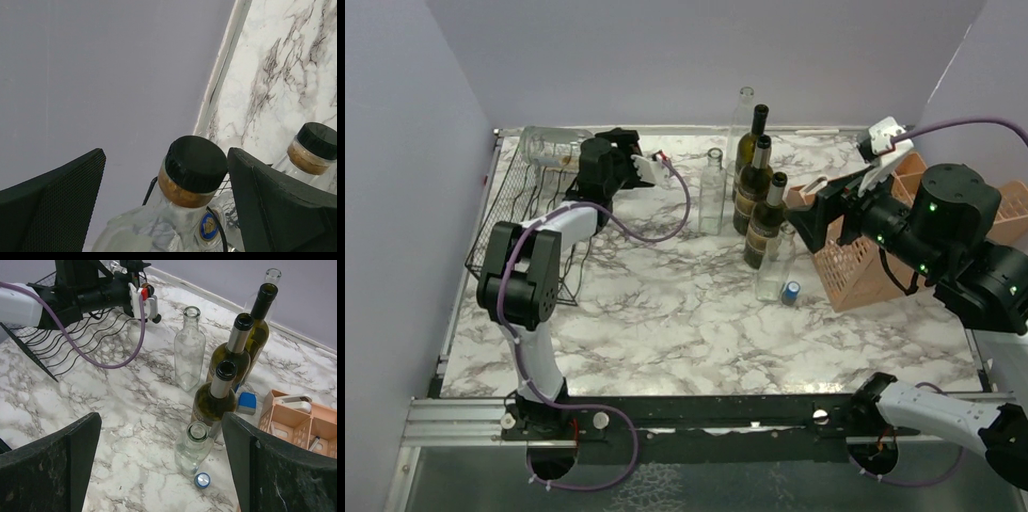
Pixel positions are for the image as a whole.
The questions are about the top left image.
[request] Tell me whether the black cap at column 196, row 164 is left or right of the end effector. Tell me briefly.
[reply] Going by the photo, right.
